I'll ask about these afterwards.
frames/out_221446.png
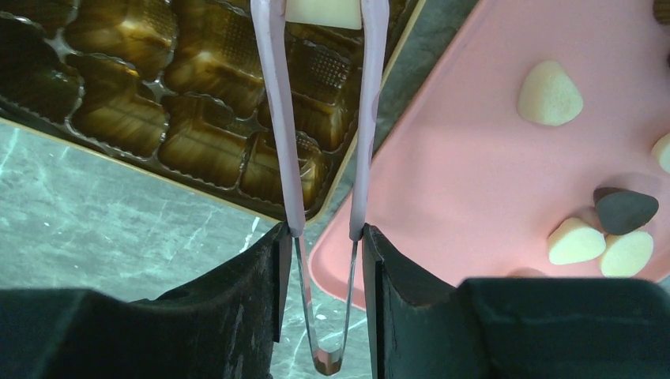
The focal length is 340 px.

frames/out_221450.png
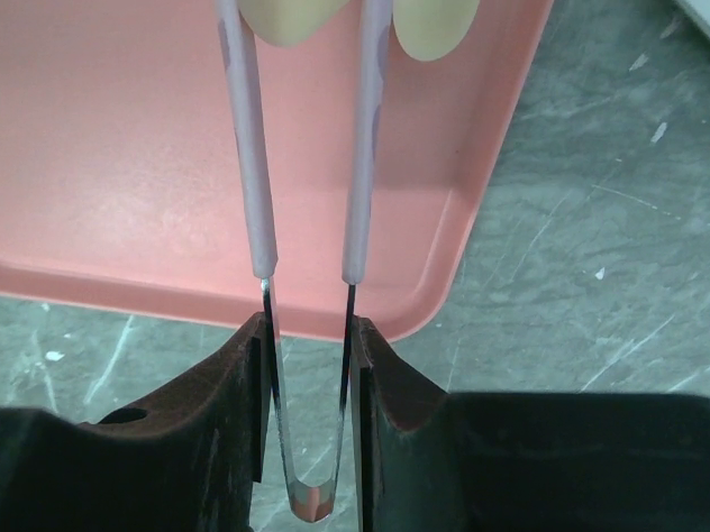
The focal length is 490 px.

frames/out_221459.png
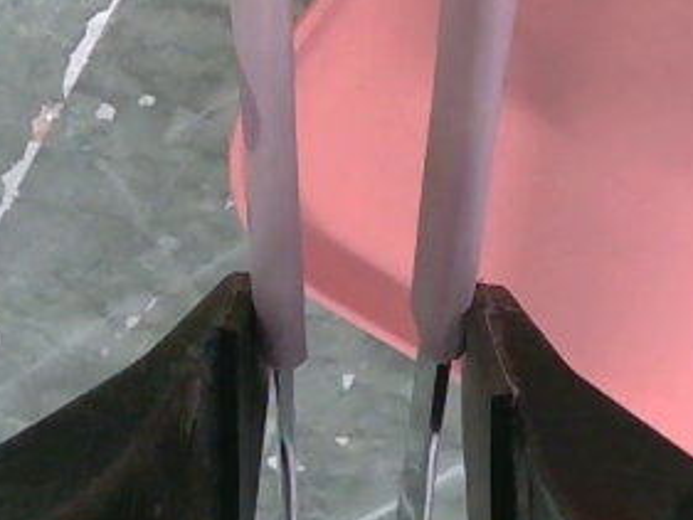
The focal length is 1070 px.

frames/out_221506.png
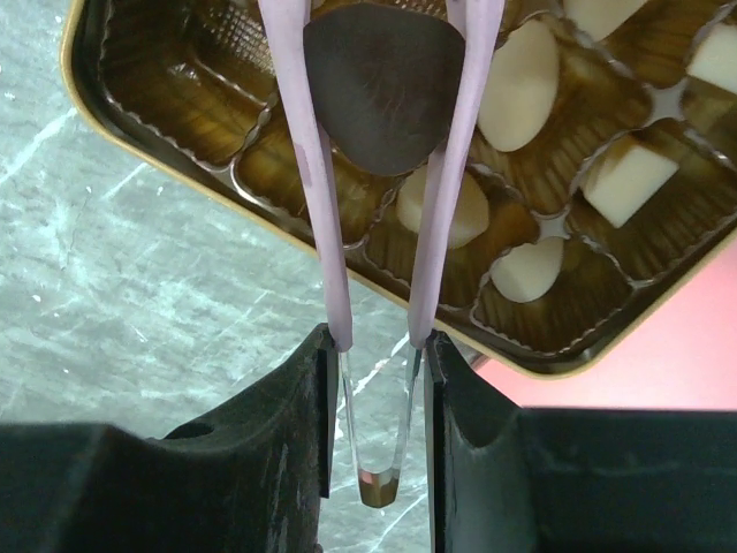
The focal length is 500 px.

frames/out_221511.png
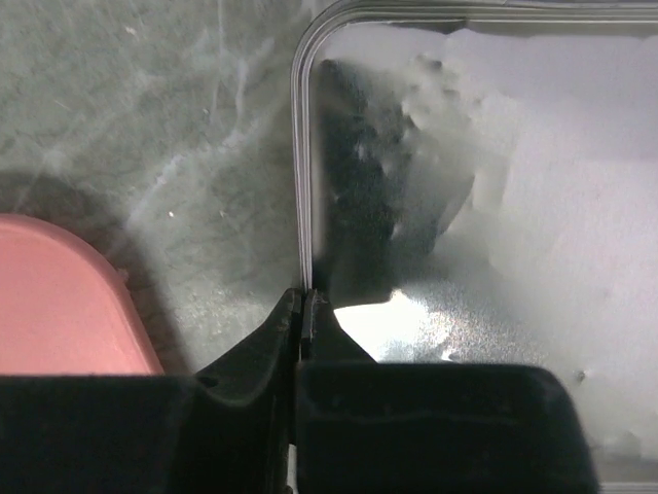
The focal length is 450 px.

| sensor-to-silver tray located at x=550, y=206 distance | 14.6 centimeters |
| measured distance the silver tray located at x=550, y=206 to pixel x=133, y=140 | 13.2 centimeters |
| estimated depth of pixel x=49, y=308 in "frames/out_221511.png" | 14.2 centimeters |
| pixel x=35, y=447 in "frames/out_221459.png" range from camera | 9.0 centimeters |
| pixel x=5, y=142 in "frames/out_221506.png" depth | 20.4 centimeters |
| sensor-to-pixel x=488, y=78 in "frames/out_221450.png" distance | 18.3 centimeters |
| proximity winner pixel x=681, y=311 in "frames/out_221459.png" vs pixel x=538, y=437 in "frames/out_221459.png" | pixel x=538, y=437 in "frames/out_221459.png" |
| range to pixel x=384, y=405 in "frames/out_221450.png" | 7.7 centimeters |
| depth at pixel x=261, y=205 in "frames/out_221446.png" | 18.3 centimeters |
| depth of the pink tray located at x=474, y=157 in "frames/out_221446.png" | 21.5 centimeters |
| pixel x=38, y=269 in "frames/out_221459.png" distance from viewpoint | 23.3 centimeters |
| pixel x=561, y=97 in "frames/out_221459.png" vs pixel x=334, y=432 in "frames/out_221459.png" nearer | pixel x=561, y=97 in "frames/out_221459.png" |
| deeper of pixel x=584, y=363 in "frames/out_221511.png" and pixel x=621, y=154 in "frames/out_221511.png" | pixel x=584, y=363 in "frames/out_221511.png" |
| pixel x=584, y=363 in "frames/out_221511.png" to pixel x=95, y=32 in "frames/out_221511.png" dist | 19.7 centimeters |
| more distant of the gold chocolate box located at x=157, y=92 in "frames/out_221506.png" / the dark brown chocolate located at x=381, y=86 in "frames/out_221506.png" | the gold chocolate box |
